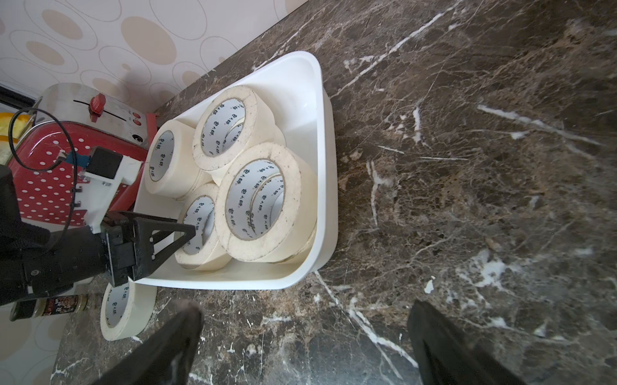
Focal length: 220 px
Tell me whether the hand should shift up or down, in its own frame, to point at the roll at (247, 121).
up
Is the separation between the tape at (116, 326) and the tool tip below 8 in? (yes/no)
no
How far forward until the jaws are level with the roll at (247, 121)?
20.5 cm
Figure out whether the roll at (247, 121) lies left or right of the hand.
left
